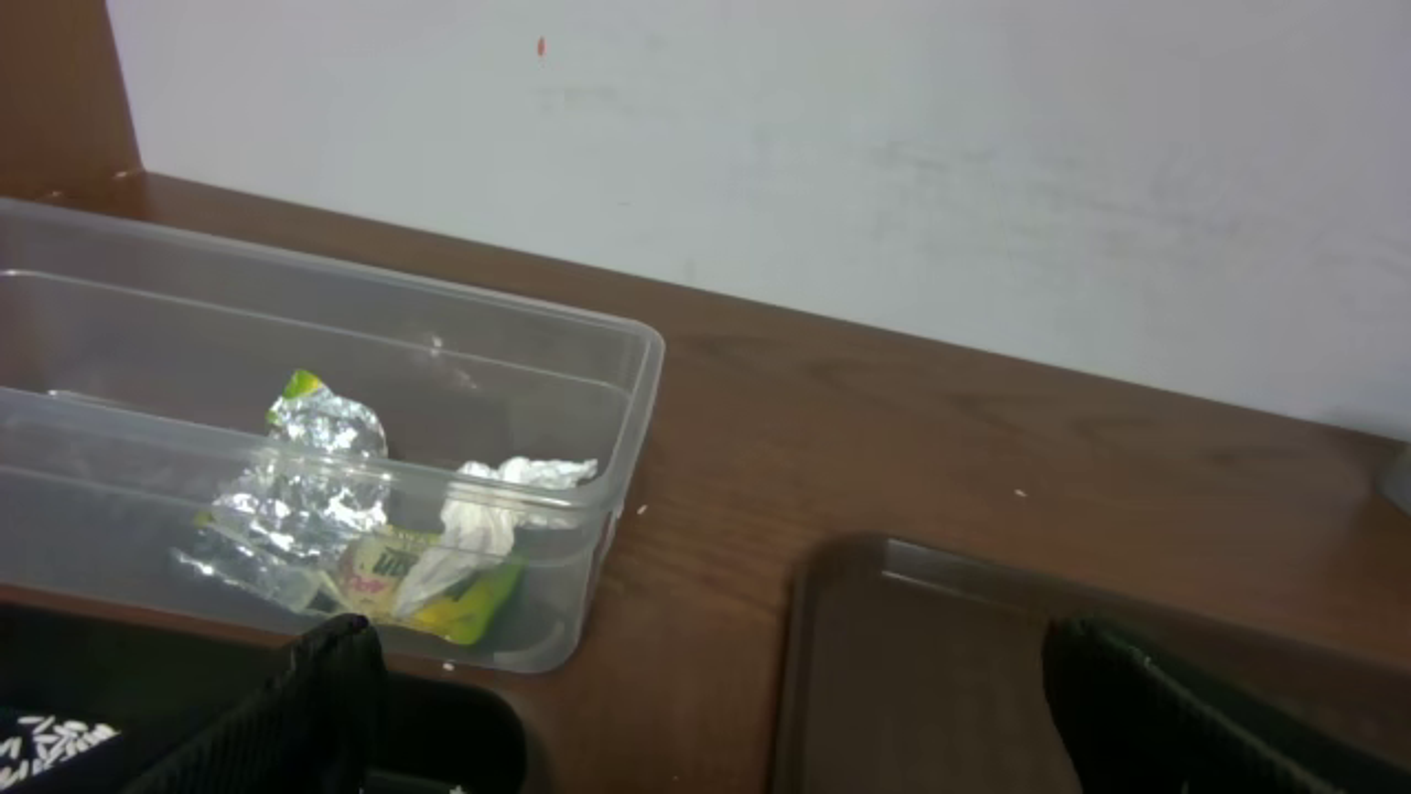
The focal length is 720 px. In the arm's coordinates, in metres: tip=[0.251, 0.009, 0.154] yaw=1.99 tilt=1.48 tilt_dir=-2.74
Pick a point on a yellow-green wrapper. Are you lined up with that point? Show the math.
Yellow-green wrapper: pixel (442, 585)
Where the gripper would land if lowered straight down: below the image
Offset right in the image ≈ -0.073 m
Offset up in the image ≈ 0.126 m
Image right, in the arm's axes = (cos(yaw), sin(yaw)) = (cos(1.99), sin(1.99)) = (-0.407, 0.913)
Image up, in the arm's axes = (-sin(yaw), cos(yaw)) = (-0.913, -0.407)
Move = offset right * image right + offset up * image up = -0.073 * (-0.407, 0.913) + 0.126 * (-0.913, -0.407) = (-0.085, -0.118) m
Goal = tip + move = (0.251, 0.009) + (-0.085, -0.118) = (0.166, -0.109) m
Length of the move = sqrt((-0.085)^2 + (-0.118)^2) = 0.145 m
Lined up (within 0.02 m)? 0.145 >= 0.02, so no
